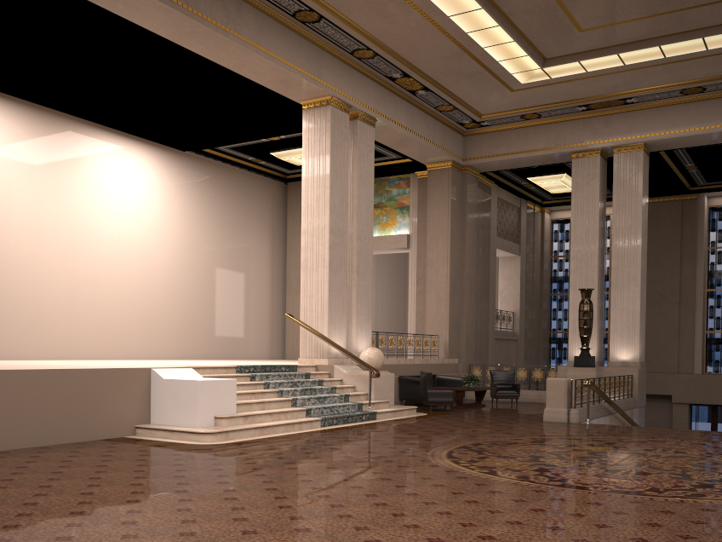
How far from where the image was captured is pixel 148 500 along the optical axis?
594 centimetres

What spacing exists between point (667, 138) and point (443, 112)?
5336mm

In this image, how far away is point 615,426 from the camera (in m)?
12.9

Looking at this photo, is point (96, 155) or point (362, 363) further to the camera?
point (96, 155)

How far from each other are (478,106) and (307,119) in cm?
518

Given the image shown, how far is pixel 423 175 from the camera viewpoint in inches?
853

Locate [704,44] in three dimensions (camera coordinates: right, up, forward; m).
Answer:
(6.69, 4.36, 15.31)

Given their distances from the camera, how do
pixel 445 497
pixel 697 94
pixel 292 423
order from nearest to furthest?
1. pixel 445 497
2. pixel 292 423
3. pixel 697 94

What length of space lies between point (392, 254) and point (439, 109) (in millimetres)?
10587

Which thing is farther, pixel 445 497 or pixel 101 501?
pixel 445 497

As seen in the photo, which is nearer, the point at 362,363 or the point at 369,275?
the point at 362,363

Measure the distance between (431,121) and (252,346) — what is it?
8.05 meters

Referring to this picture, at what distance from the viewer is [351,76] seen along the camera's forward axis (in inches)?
634

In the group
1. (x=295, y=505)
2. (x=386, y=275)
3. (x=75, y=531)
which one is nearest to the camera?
(x=75, y=531)

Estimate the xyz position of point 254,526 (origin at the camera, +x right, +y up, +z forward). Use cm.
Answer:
(-75, -179, 511)

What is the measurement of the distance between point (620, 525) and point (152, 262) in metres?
15.3

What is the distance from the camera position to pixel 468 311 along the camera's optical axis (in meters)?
20.8

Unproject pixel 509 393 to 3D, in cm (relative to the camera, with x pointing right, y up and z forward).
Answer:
(366, -300, 1826)

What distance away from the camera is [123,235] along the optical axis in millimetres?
17993

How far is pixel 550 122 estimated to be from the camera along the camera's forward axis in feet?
64.7

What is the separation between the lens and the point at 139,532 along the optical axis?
4.89 m

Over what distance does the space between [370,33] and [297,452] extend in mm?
9027

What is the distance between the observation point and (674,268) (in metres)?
24.2
